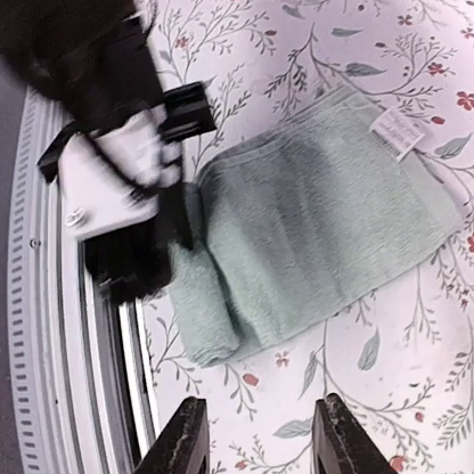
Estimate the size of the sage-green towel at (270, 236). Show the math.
Physical size ~ 18.9 cm
Edge pixels: (170, 293), (415, 156)
Size in pixels = sqrt((415 - 170)**2 + (293 - 156)**2) = 281 px
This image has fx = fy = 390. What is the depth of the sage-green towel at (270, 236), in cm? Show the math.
Depth = focal length * physical size / size in pixels = 390 * 18.9 / 281 = 26.2 cm
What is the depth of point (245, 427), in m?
0.226
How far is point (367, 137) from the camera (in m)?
0.261
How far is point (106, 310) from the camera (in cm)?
30.6
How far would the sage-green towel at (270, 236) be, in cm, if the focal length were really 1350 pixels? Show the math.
Depth = focal length * physical size / size in pixels = 1350 * 18.9 / 281 = 90.8 cm
